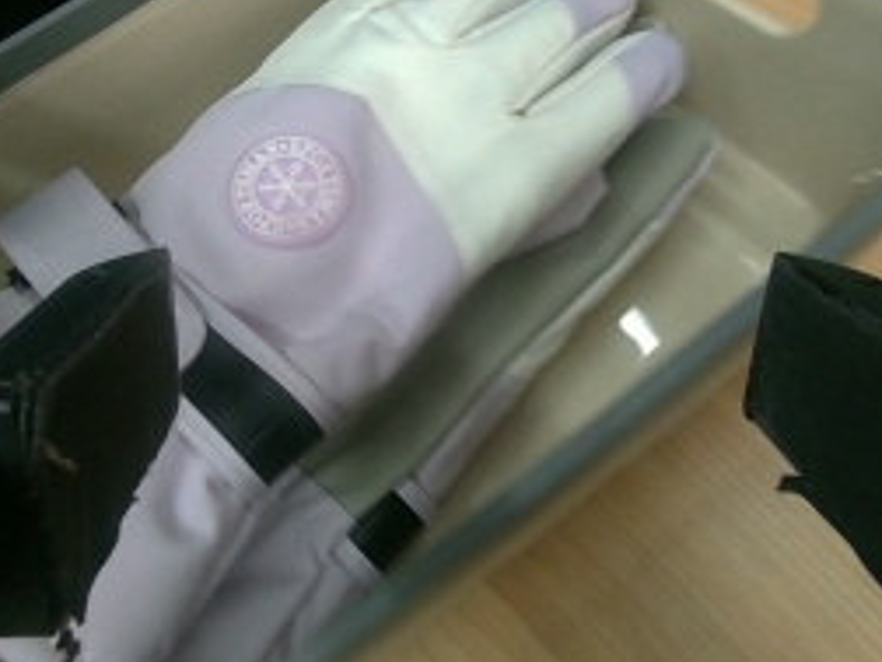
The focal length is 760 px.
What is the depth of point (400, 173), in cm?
19.0
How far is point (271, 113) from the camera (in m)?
0.20
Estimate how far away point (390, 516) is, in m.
0.19
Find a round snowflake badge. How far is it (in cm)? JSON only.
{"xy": [288, 187], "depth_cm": 18.5}
